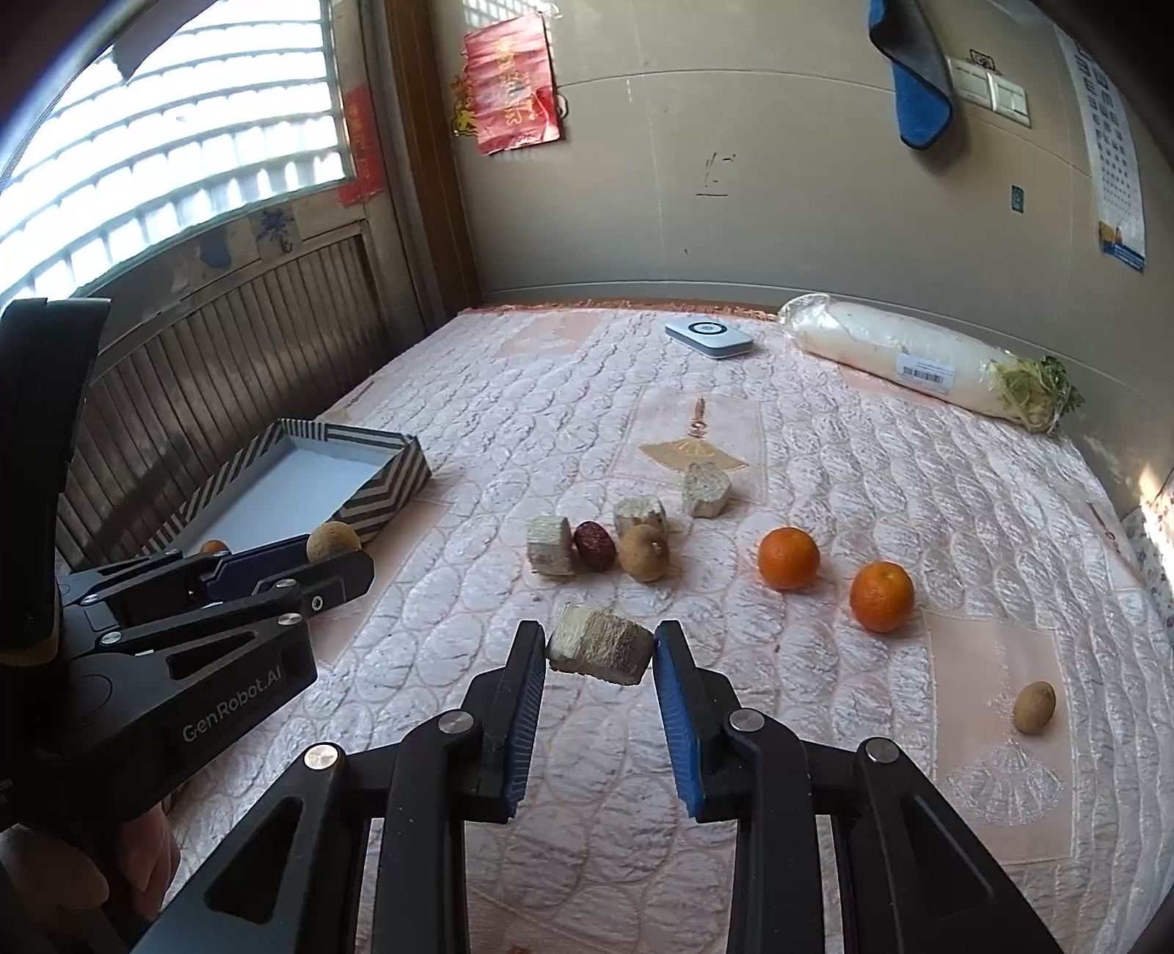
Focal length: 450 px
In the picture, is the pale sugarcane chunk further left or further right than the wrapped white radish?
Left.
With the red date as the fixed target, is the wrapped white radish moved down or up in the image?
Down.
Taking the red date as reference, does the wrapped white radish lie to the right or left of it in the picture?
Right.
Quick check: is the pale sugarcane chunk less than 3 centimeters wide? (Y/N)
Y.
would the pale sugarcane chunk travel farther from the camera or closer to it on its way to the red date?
Farther.
